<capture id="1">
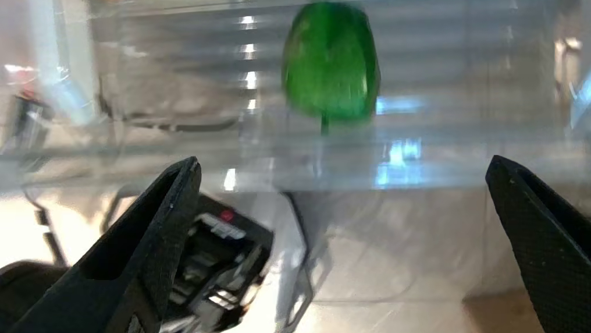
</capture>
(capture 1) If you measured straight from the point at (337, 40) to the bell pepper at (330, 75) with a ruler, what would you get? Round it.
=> 1 inch
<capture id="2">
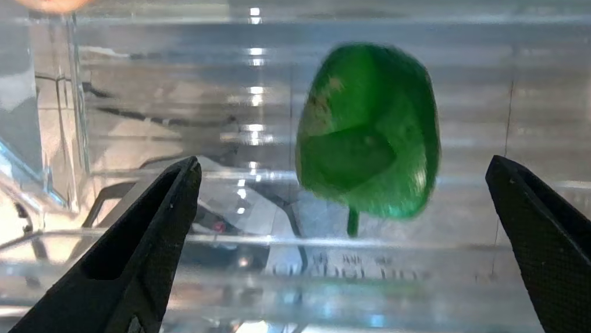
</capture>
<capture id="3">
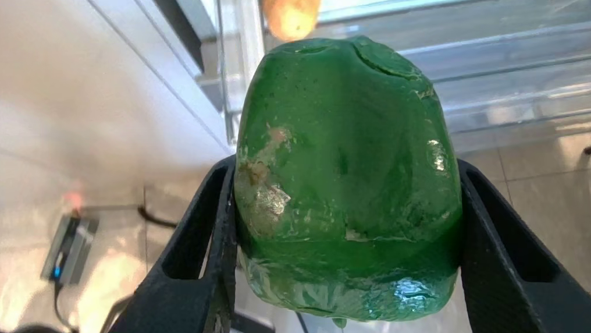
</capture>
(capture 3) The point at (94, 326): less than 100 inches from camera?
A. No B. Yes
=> B.
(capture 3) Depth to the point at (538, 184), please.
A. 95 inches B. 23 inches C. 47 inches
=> C.
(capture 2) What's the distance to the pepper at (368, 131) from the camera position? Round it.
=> 6 inches
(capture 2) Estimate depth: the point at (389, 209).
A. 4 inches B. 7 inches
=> B.
